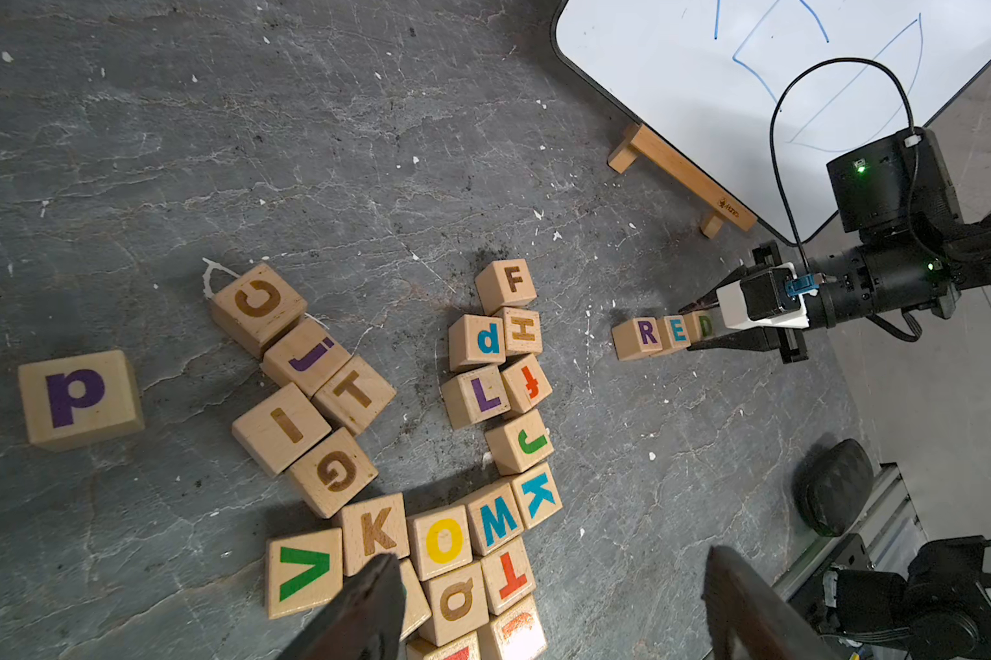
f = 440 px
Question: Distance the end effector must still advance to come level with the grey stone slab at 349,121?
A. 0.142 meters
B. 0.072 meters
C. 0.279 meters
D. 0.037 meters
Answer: C

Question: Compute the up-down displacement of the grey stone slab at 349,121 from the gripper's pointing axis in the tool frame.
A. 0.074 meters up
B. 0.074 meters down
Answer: A

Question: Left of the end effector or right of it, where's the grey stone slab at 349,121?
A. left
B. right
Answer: A

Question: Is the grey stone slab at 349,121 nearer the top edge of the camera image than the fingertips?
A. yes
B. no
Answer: A

